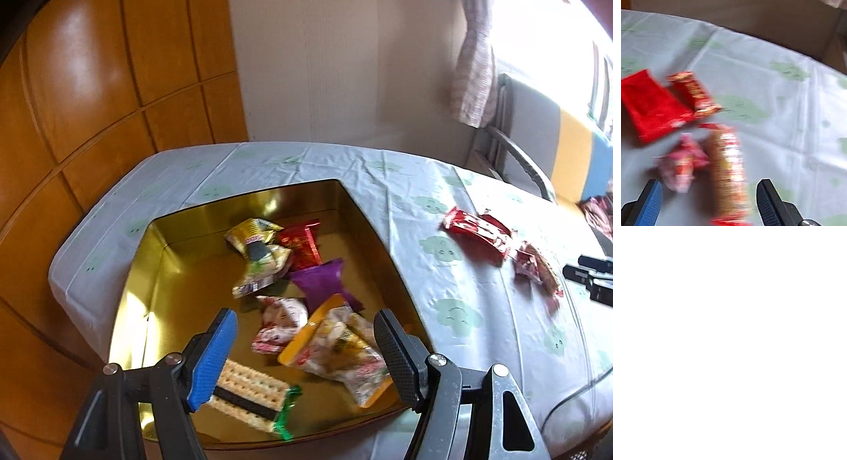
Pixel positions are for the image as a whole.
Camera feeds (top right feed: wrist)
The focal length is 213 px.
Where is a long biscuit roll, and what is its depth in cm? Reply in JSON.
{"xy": [727, 179], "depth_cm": 18.7}
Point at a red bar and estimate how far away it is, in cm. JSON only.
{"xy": [694, 94], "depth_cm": 25.2}
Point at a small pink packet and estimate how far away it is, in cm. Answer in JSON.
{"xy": [681, 165], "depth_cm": 18.7}
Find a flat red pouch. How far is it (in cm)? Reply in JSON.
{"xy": [650, 104], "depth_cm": 23.7}
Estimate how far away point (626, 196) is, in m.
0.191
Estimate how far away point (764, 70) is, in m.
0.324
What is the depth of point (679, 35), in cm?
36.6
